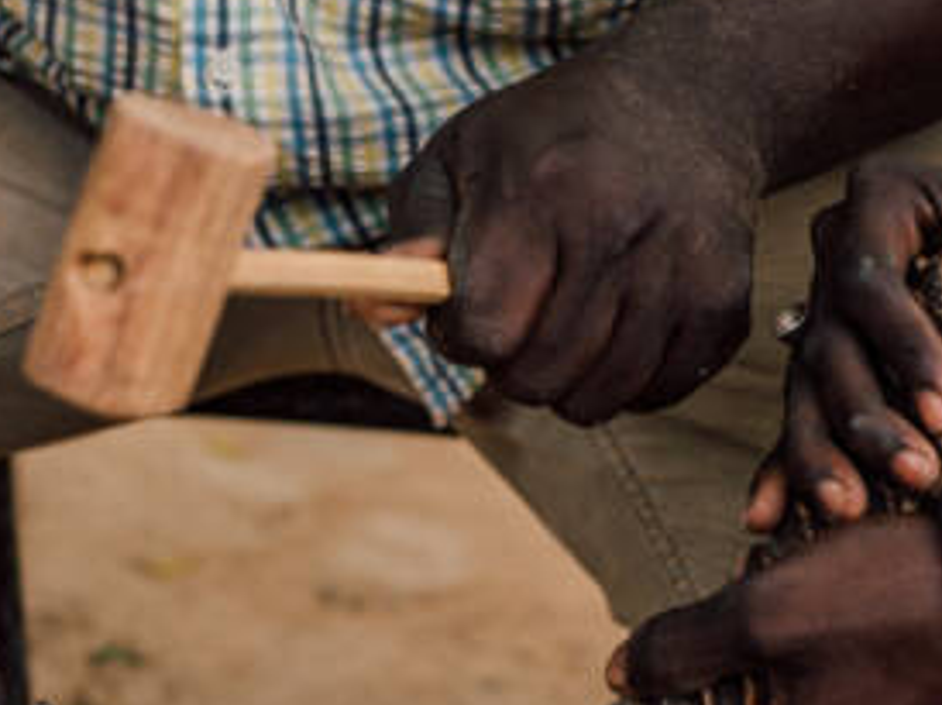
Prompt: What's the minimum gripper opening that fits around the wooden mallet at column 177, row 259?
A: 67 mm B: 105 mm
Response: B

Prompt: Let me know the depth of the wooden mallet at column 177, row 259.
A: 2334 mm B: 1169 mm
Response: B

